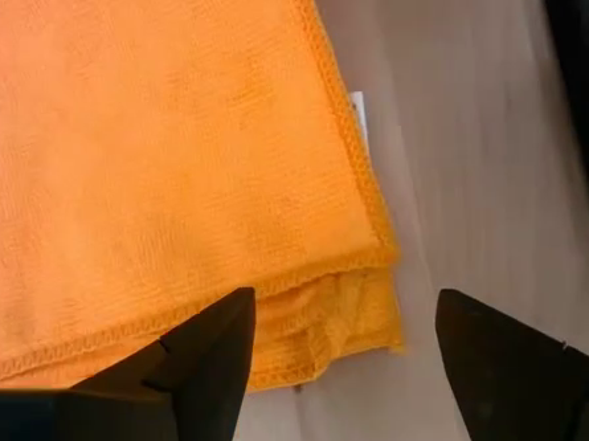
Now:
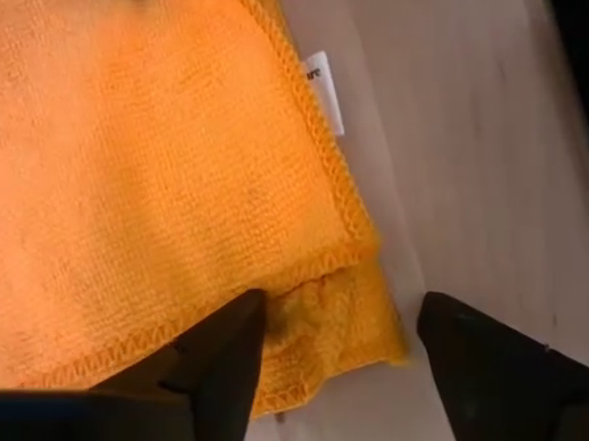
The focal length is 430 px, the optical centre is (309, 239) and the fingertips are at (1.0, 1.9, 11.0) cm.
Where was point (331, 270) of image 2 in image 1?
[359, 267]
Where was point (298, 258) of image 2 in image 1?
[324, 256]
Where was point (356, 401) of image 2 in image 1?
[361, 380]
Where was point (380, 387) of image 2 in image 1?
[382, 369]
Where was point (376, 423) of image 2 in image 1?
[377, 398]
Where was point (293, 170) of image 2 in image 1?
[328, 184]
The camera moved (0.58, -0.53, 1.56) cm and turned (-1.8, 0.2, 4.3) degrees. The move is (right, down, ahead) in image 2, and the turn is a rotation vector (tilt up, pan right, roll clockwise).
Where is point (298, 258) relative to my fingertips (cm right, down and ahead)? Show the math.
In image 1: (324, 256)
Lens distortion: small
Corrected for the turn = (324, 256) rotated by (1.8, -0.2, -4.3) degrees = (323, 241)
Shift in x = 323 - 298 = 25 px
Pixels from centre = 323 - 309 = 14 px
Depth = (focal length · move right - pixels from centre · move ahead) / shift = (430 · 0.58 - 14 · 1.56) / 25 = (249.4 - 21.84) / 25 = 227.56 / 25 = 9.1 cm
Right of the camera = (x - centre x) · depth / focal length = (298 - 309) · 9.1 / 430 = -0.2 cm
Down from the camera = (y - centre y) · depth / focal length = (258 - 239) · 9.1 / 430 = 0.4 cm
Offset = (right, down, depth) - fingertips = (-0.2, 0.4, 9.1) - (1.0, 1.9, 11.0) = (-1.2, -1.5, -1.9) cm
Between the fingers? no
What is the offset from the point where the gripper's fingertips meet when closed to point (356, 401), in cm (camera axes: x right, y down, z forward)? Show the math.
In image 1: (361, 380)
Lens distortion: small
Corrected for the turn = (361, 380) rotated by (1.8, -0.2, -4.3) degrees = (369, 361)
Shift in y = 361 - 401 = -40 px
Pixels from centre = 361 - 239 = 122 px
Depth = (focal length · move down - pixels from centre · move ahead) / shift = (430 · (-0.53) - 122 · 1.56) / (-40) = (-227.9 - 190.32) / (-40) = -418.22 / (-40) = 10.5 cm
Right of the camera = (x - centre x) · depth / focal length = (356 - 309) · 10.5 / 430 = 1.1 cm
Down from the camera = (y - centre y) · depth / focal length = (401 - 239) · 10.5 / 430 = 4.0 cm
Offset = (right, down, depth) - fingertips = (1.1, 4.0, 10.5) - (1.0, 1.9, 11.0) = (0.1, 2.1, -0.5) cm
Between the fingers? maybe
